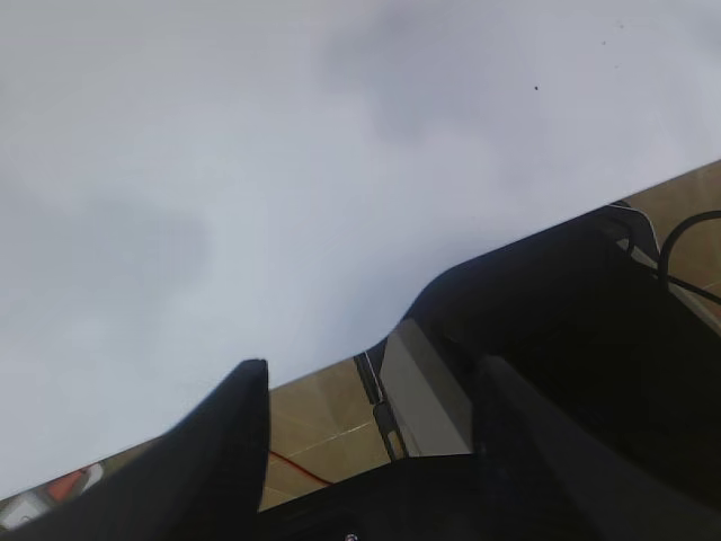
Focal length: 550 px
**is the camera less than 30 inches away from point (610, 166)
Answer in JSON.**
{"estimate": true}

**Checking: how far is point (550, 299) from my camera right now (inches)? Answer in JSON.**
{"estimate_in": 24.6}

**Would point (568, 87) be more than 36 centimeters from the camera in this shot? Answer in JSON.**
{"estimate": false}

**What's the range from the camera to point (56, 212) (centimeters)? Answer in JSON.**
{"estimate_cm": 27.1}

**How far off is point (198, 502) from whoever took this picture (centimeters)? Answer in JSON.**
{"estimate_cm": 7.4}

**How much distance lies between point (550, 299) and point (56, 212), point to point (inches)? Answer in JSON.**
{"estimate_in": 20.0}

